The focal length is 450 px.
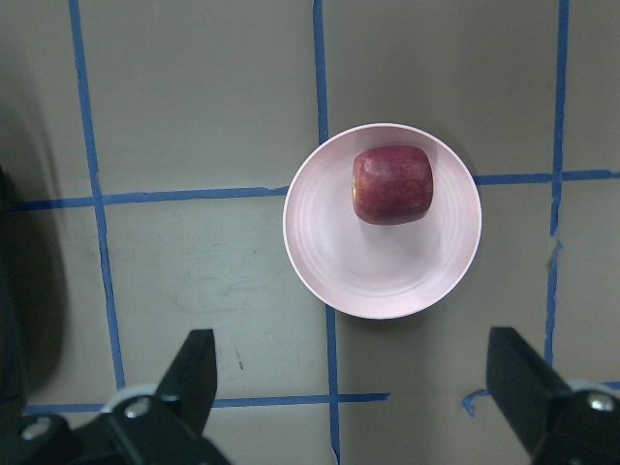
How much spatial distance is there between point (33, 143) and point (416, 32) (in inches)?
15.84

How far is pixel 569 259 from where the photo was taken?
18.92 inches

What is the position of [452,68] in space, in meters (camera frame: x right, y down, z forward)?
(0.134, -0.161, 0.449)

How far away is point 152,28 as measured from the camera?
1.458ft

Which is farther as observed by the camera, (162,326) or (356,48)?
(162,326)

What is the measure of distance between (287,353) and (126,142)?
0.280m

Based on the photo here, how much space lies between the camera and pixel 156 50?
448mm

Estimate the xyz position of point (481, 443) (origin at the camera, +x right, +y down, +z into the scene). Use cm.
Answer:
(18.7, 24.3, 51.7)

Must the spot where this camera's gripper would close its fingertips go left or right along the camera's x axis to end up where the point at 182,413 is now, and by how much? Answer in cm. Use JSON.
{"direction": "left", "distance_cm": 4.5}

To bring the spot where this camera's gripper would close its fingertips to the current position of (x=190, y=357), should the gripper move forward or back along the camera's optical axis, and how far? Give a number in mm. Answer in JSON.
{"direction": "back", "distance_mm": 35}

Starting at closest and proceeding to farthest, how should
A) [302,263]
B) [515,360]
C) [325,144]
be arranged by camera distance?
[515,360], [325,144], [302,263]

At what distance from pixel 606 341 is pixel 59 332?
23.69 inches

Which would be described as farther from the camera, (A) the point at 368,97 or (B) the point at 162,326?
(B) the point at 162,326

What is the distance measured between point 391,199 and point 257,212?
0.501 ft

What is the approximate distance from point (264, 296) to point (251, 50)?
25.3 centimetres

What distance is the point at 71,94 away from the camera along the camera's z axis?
45.5 cm

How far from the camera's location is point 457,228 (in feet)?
1.521

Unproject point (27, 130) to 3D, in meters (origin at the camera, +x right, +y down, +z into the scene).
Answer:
(-0.297, -0.103, 0.461)

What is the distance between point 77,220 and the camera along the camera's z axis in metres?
0.476

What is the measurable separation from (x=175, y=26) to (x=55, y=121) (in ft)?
0.512

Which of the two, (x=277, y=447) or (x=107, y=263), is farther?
(x=277, y=447)

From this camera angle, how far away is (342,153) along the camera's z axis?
1.473ft

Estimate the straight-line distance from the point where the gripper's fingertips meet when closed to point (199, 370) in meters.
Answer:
0.056

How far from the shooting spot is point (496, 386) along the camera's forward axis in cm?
13.9

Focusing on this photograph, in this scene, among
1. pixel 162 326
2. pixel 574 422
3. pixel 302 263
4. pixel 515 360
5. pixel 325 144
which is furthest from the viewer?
pixel 162 326

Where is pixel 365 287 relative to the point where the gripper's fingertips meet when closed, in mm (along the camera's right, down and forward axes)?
(39, 21, 320)

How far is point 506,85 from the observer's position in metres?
0.451
